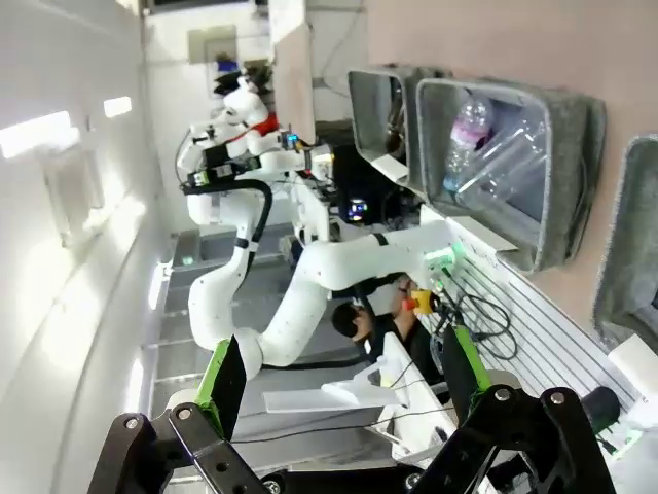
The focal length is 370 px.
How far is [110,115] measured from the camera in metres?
3.507

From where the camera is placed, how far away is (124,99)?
4.002 meters

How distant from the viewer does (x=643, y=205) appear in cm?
26.6

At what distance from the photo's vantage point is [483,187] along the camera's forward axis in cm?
57.0

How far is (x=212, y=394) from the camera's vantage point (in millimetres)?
109

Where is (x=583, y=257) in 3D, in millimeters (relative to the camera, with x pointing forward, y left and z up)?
(411, -332, -6)

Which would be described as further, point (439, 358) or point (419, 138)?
point (439, 358)

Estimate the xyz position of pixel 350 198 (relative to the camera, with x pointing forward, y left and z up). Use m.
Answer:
(2.112, -0.118, 0.313)

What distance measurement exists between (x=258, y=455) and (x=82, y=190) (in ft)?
8.532

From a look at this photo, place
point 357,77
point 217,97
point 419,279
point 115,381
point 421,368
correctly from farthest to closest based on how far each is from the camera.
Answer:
point 217,97
point 115,381
point 421,368
point 419,279
point 357,77

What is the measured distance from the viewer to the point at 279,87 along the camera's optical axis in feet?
7.624

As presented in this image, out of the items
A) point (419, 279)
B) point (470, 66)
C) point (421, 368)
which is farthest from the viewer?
point (421, 368)

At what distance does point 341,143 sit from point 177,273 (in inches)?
148.46

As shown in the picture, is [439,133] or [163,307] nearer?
[439,133]

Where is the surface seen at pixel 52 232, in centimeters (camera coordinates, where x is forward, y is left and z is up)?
(217.6, 198.8, 15.3)

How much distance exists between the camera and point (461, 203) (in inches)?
24.17

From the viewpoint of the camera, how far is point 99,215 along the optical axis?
310.3cm

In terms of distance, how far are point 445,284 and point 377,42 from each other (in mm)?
669

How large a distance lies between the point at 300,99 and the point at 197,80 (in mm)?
4432

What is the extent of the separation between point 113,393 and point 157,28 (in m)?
5.089

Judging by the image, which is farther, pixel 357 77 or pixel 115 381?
pixel 115 381

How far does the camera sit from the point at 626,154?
0.228 metres

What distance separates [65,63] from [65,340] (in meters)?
2.303
